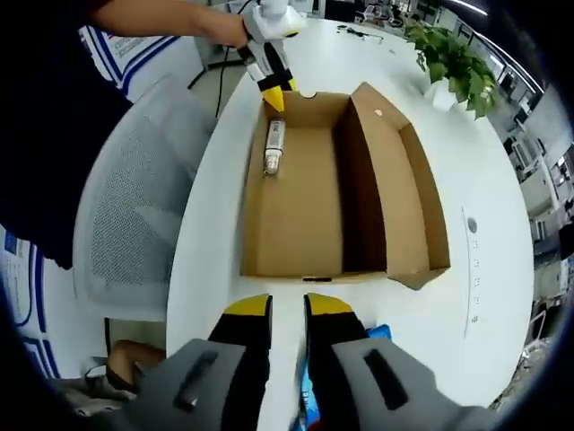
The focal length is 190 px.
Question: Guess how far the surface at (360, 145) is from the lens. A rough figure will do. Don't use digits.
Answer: twenty-five centimetres

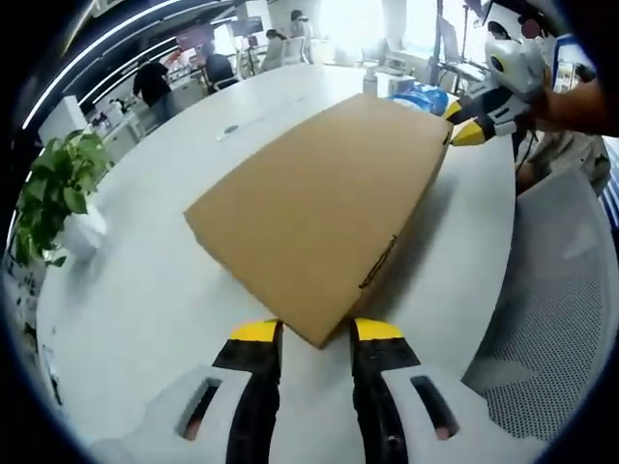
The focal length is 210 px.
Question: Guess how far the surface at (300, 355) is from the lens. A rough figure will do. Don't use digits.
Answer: sixteen centimetres

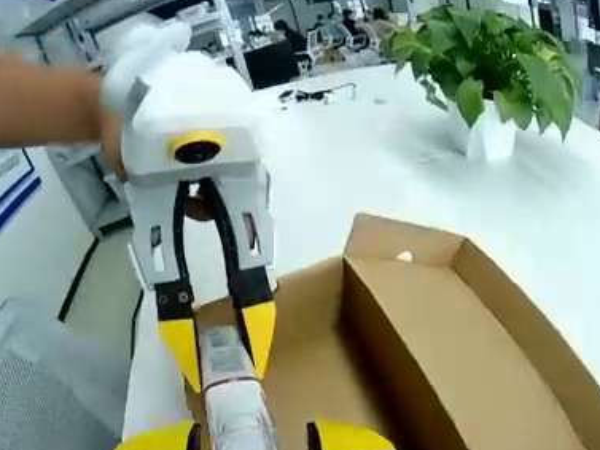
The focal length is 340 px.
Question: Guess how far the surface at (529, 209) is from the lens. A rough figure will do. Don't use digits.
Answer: forty-four centimetres

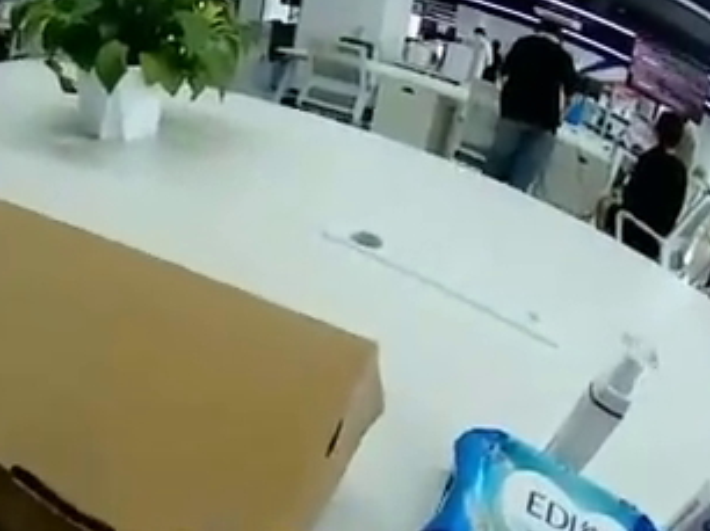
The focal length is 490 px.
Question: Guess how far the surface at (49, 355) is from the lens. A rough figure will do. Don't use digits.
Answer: sixteen centimetres

